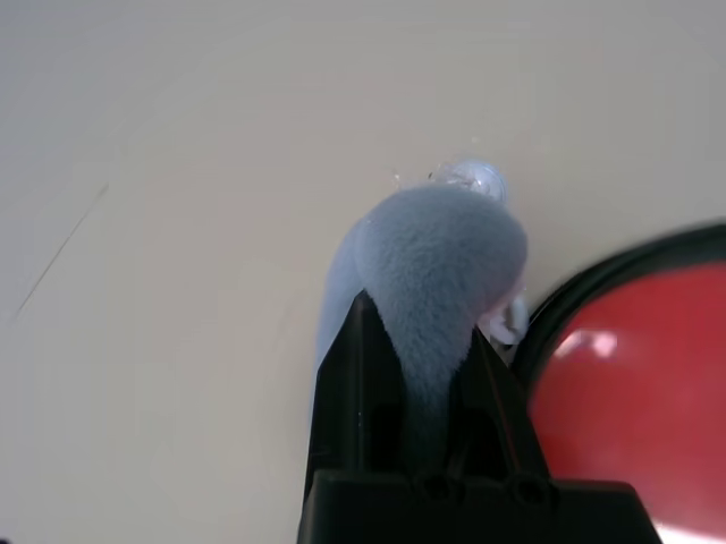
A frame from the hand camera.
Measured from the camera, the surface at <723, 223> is 15.6cm away.
